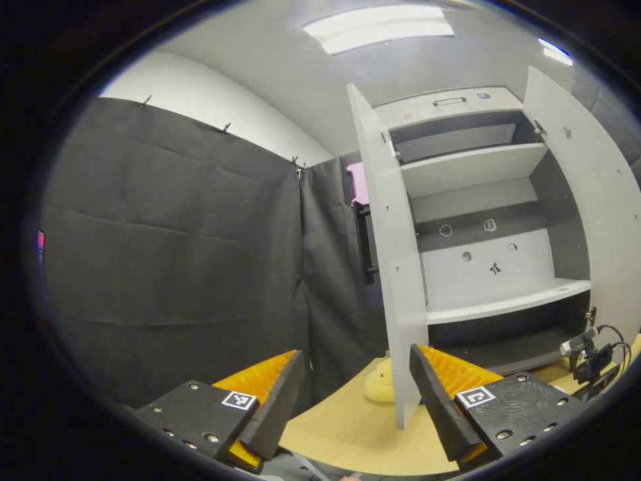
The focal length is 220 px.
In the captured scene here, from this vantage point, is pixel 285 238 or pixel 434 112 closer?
pixel 434 112

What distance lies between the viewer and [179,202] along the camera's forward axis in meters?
0.838

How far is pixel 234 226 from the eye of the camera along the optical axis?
42.23 inches

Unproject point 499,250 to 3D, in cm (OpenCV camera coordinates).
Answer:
(60.0, 3.7, 54.0)

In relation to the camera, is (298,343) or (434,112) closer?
(434,112)

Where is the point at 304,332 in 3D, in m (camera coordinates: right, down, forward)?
(-0.116, 0.645, 1.224)

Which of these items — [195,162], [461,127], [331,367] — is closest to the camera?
[461,127]

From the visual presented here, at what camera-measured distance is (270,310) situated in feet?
3.593

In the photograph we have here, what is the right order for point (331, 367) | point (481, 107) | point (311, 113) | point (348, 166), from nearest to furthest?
1. point (481, 107)
2. point (331, 367)
3. point (348, 166)
4. point (311, 113)

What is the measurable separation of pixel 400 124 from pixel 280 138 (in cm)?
193.5

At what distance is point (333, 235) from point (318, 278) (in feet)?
1.039

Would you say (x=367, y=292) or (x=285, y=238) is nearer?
(x=367, y=292)

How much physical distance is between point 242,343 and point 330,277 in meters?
0.661

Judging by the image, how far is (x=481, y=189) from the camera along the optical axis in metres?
0.603

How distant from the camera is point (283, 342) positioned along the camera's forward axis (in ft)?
3.523

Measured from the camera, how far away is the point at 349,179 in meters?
1.331

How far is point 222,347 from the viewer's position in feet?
2.625

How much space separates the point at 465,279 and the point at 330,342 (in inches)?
36.38

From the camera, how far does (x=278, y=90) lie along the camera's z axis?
1.938m

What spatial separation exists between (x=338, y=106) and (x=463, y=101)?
2.351m

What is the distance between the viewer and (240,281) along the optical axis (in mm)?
1007

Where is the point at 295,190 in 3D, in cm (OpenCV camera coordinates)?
(-19.9, -43.5, 159.2)

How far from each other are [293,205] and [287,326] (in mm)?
924
